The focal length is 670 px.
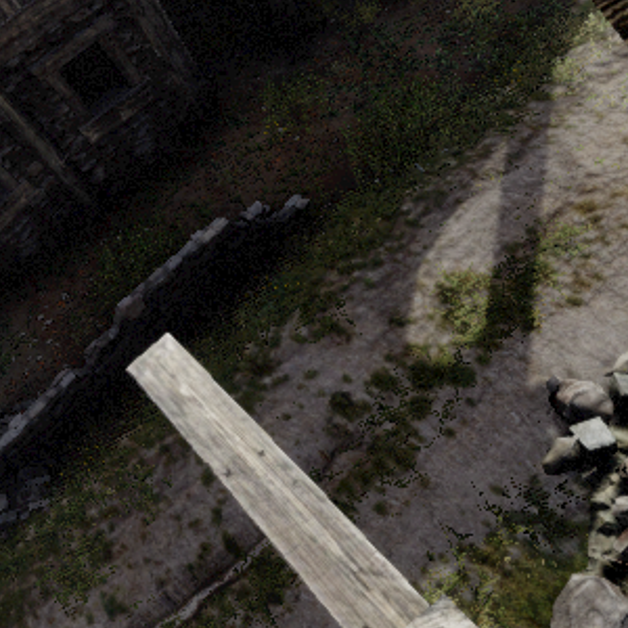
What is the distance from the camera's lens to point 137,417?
310 inches

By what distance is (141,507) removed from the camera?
6994 mm

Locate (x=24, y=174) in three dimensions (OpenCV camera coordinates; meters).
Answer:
(-4.34, -2.06, 9.55)

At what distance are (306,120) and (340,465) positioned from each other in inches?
233

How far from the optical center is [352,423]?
7157mm

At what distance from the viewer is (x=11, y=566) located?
22.5 feet

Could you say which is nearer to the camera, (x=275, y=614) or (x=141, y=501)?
(x=275, y=614)

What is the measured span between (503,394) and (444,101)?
4710mm

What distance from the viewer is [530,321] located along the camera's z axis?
24.4 feet

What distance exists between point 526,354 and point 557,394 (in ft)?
2.13

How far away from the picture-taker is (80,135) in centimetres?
995

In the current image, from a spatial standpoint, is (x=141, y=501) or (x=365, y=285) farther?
(x=365, y=285)

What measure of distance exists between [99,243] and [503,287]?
5.99 meters

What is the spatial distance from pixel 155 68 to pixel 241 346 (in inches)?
196

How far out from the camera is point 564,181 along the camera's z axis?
28.0 feet

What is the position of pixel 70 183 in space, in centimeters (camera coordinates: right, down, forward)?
(-379, -199, 1000)

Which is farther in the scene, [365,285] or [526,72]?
[526,72]

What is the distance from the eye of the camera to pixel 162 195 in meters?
10.5

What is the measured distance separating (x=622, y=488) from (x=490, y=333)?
6.38 feet

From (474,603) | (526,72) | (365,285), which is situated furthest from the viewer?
(526,72)

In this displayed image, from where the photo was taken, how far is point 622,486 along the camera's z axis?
611cm

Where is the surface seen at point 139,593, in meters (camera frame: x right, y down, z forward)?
(-1.80, 2.86, 6.41)

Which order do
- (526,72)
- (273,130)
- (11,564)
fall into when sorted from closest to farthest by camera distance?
(11,564) → (526,72) → (273,130)
